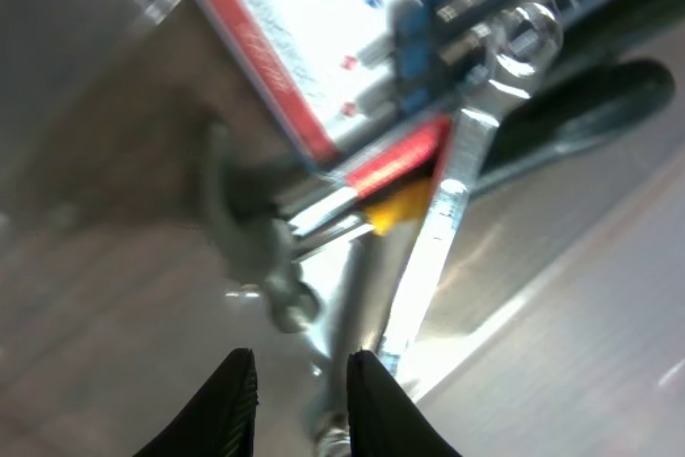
**Question:** Compared with the jaws, is the wrench seen at [525, 29] on the left or the right?
**Answer:** Right.

**Question:** What distance along the pointing axis separates the jaws from the wrench seen at [525, 29]?
**Answer:** About 1.6 inches.

